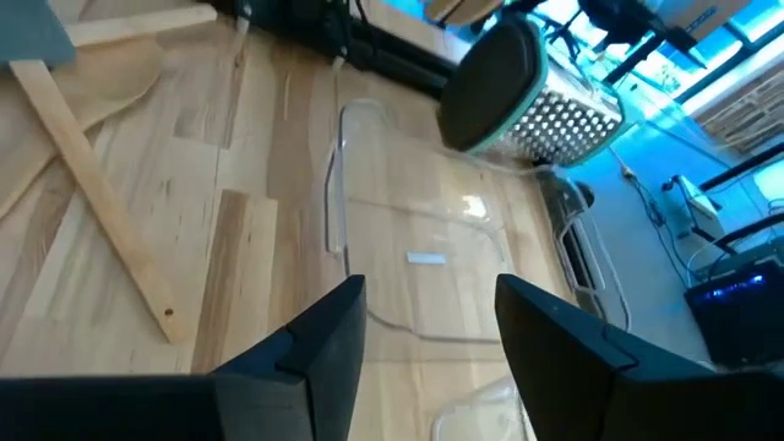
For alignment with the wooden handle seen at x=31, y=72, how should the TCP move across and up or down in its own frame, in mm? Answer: 258 to the left, then 56 up
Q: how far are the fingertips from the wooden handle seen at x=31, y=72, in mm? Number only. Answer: 322
